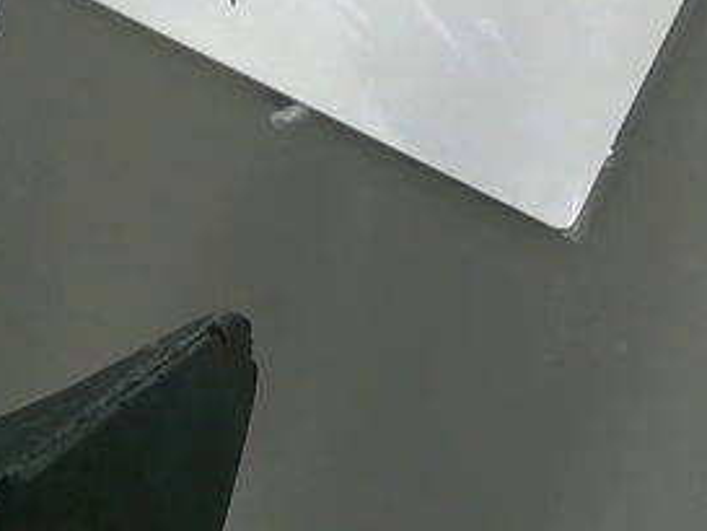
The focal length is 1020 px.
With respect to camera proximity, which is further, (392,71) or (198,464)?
(392,71)

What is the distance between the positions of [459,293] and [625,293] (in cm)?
5.9

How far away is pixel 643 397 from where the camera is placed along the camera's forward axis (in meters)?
0.346

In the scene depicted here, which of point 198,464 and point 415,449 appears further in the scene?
point 415,449

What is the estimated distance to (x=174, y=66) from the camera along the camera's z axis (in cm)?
38.2

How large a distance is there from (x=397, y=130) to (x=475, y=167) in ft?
0.101

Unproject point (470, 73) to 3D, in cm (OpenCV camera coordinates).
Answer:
(4.2, -6.9, 36.0)

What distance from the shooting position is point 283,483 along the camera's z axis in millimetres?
350

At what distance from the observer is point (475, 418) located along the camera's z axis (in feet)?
1.146

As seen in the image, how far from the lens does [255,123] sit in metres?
0.375

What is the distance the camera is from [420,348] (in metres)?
0.355

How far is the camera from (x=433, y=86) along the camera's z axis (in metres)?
0.362

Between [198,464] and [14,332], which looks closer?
[198,464]

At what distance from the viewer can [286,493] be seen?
34.9 cm

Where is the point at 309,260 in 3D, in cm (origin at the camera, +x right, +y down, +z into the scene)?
(-1.4, -0.2, 36.4)

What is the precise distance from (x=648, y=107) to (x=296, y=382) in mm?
162

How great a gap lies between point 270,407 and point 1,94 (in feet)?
0.491

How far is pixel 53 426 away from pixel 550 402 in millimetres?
262

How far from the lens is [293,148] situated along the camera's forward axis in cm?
37.2

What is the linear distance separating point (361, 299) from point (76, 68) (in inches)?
5.28

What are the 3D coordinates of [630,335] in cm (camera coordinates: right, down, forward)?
(9.8, 2.5, 35.1)
